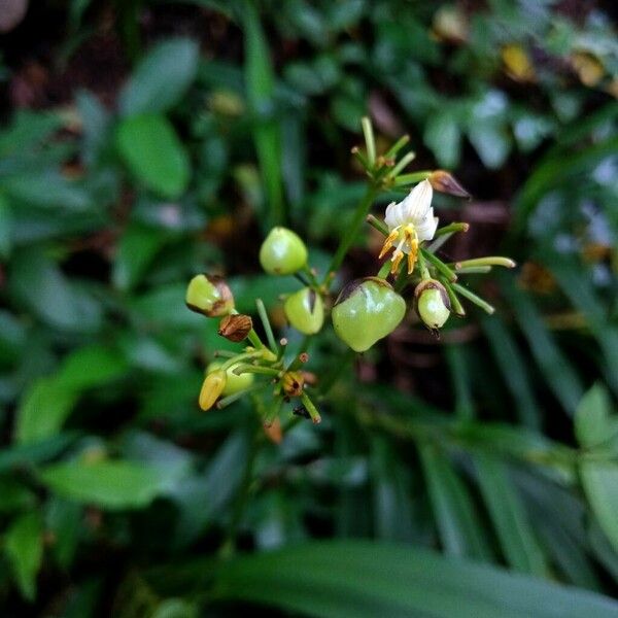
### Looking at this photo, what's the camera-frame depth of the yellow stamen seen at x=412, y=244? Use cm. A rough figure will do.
Maybe 15 centimetres.

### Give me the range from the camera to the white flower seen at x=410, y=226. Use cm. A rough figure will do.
Approximately 15 centimetres.

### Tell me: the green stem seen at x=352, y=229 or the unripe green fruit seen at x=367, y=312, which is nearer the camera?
The unripe green fruit is closest.

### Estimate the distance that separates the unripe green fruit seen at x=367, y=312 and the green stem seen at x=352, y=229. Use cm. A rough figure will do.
Looks like 3 centimetres.

